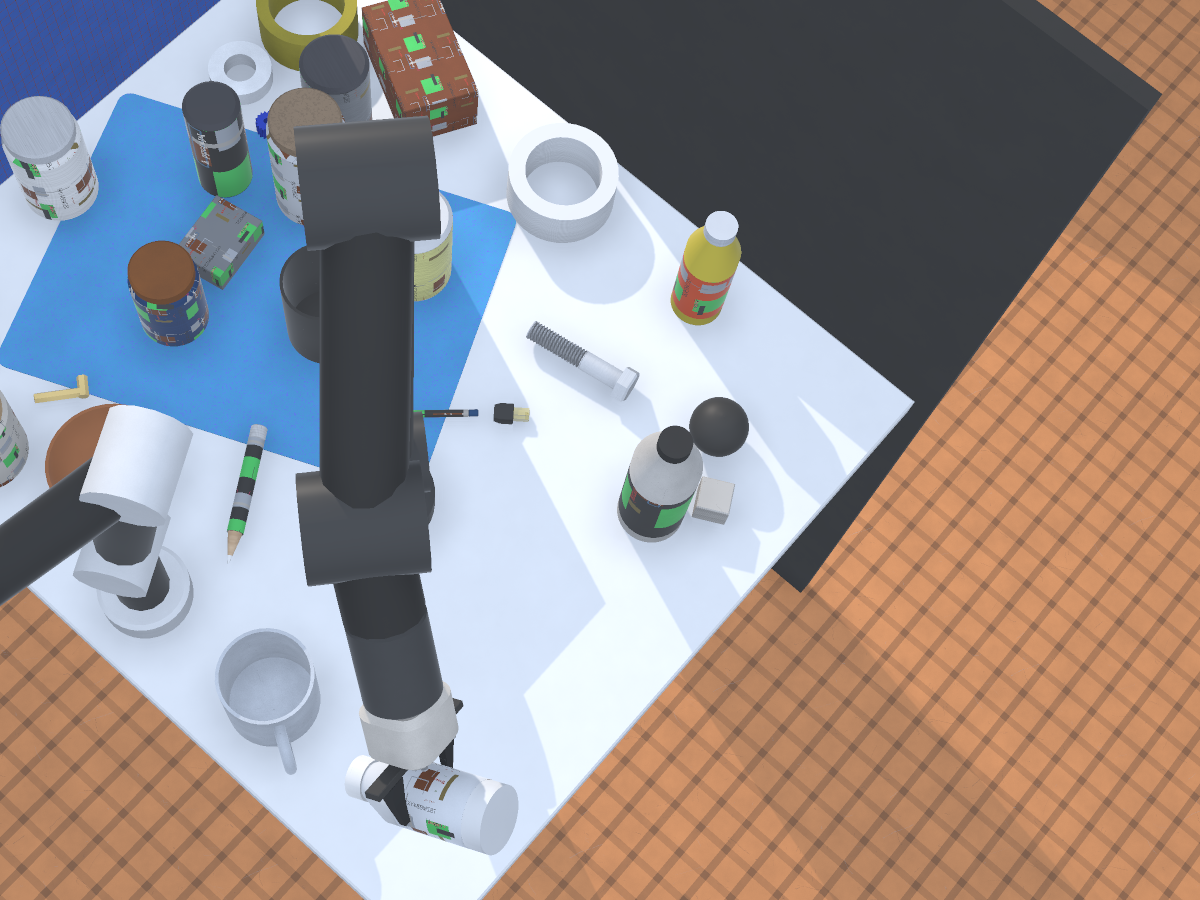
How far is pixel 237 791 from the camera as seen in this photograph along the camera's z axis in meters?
2.457

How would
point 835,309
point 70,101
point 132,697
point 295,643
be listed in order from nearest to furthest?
point 295,643 < point 835,309 < point 70,101 < point 132,697

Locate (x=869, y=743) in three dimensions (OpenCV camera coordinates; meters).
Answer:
(0.393, 0.428, 2.565)

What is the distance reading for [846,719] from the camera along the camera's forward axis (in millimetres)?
2575

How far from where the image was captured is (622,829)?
2.488m

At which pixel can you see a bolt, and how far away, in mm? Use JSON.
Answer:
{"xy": [585, 361], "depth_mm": 1682}

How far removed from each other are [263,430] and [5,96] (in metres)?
0.630

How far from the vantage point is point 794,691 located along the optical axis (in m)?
2.582

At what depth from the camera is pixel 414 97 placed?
5.651 ft

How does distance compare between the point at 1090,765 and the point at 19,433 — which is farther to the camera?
the point at 1090,765

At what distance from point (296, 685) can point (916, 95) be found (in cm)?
76.0

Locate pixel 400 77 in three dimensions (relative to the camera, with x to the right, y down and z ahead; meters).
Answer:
(-0.196, -0.366, 1.729)

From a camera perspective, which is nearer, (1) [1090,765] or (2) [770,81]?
(2) [770,81]

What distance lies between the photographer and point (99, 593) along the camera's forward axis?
1.550m

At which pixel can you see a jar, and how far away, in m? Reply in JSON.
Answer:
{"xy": [167, 293], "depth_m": 1.578}

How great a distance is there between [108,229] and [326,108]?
10.47 inches

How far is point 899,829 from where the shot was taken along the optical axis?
99.40 inches

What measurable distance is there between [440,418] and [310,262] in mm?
190

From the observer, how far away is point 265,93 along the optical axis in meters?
1.777
